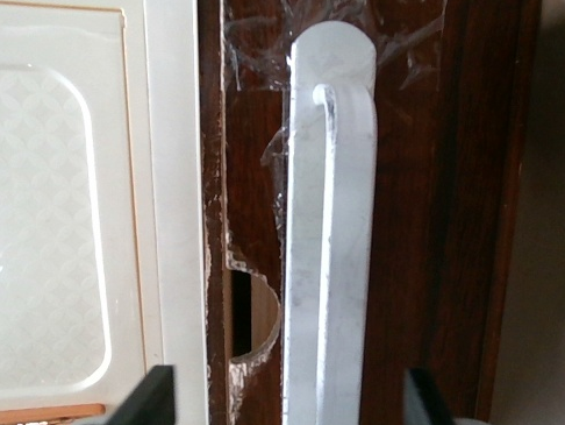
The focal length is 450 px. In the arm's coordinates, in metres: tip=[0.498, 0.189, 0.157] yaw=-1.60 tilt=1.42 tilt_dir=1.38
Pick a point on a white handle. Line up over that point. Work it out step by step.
White handle: at (328, 263)
Spot straight below the gripper: (284, 355)
Error right in the image ~ 0.024 m
Error up in the image ~ 0.036 m
Image right, in the arm's axes = (cos(yaw), sin(yaw)) = (cos(-1.60), sin(-1.60)) = (-0.029, -1.000)
Image up, in the arm's axes = (-sin(yaw), cos(yaw)) = (1.000, -0.029)
Move = error right * image right + error up * image up = 0.024 * (-0.029, -1.000) + 0.036 * (1.000, -0.029) = (0.035, -0.025) m
New position = tip + move = (0.498, 0.189) + (0.035, -0.025) = (0.533, 0.164) m
Length of the move = sqrt(0.035**2 + (-0.025)**2) = 0.043 m
Lined up already (within 0.02 m)? 0.043 >= 0.02, so no
